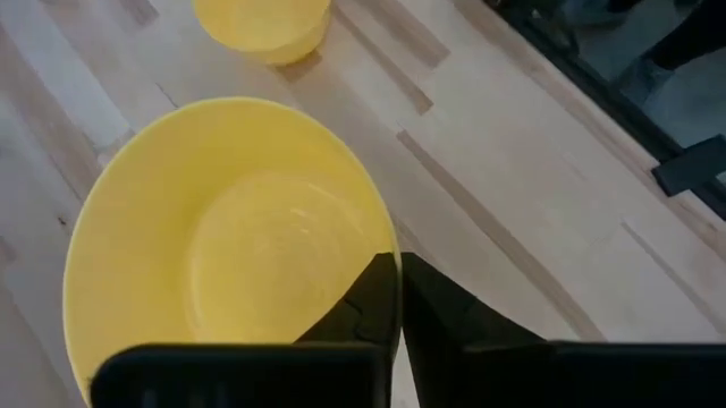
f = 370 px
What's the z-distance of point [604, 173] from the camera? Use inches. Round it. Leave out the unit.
12

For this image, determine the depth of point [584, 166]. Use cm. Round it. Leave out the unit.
30

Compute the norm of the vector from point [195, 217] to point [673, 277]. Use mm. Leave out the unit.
333

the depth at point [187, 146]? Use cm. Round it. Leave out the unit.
14

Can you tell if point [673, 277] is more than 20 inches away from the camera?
No

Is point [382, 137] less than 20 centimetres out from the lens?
No

